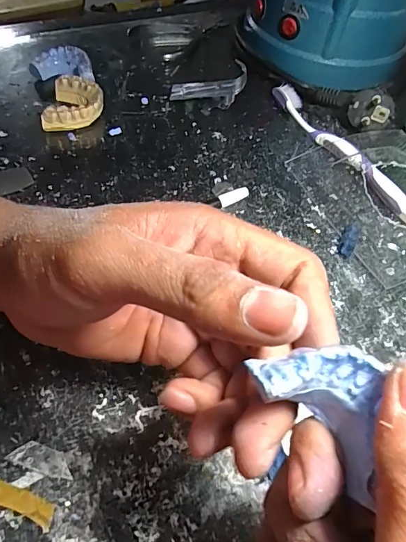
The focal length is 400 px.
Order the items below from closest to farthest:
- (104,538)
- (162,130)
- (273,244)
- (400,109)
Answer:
(273,244) < (104,538) < (162,130) < (400,109)

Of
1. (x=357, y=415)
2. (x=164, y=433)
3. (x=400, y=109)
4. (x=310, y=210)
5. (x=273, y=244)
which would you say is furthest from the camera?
(x=400, y=109)

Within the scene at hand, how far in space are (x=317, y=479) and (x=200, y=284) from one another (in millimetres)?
61

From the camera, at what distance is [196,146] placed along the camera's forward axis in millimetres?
327

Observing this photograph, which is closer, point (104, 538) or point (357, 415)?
point (357, 415)

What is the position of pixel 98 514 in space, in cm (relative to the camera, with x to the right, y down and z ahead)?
(-4.5, 10.3, 18.4)

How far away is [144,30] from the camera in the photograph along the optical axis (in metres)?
0.42

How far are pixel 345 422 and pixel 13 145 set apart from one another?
297 millimetres

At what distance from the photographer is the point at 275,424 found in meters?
0.13

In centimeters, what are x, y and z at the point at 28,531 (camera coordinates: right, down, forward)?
(-7.2, 10.6, 17.8)

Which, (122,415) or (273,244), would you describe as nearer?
(273,244)

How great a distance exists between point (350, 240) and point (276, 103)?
165 millimetres

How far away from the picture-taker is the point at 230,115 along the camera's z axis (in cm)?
35.1

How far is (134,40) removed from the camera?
0.41 metres

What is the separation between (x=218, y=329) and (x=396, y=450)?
0.05 m

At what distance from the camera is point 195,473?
196 millimetres

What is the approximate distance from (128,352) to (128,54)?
336 mm

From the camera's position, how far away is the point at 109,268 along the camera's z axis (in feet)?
0.40

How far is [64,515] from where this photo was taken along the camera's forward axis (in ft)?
0.60

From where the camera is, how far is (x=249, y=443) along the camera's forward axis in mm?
126

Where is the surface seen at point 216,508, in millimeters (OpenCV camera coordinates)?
(6, 103, 190)

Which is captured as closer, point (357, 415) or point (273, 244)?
point (357, 415)

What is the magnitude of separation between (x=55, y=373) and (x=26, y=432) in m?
0.03
